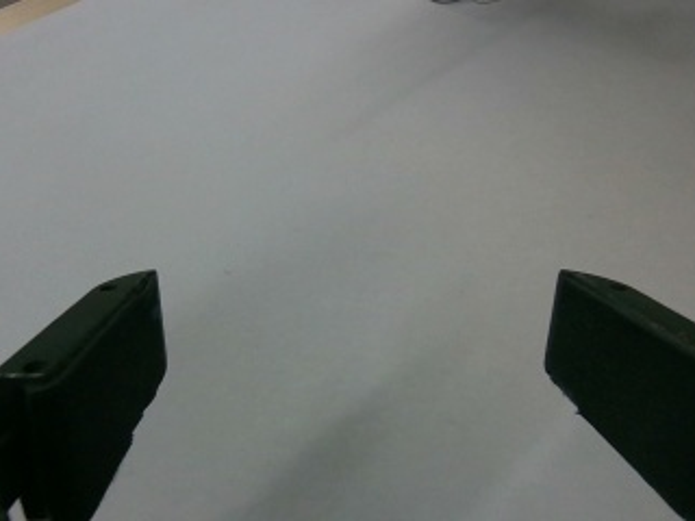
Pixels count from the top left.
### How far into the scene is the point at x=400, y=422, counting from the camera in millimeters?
148 millimetres

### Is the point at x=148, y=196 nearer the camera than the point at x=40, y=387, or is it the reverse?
the point at x=40, y=387

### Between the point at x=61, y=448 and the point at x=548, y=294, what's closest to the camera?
the point at x=61, y=448

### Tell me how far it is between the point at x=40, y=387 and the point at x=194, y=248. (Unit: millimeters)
135 millimetres

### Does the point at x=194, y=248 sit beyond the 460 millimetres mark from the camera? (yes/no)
no

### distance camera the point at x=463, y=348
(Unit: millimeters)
162 millimetres

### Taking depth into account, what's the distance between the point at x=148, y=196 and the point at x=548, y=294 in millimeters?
172 millimetres

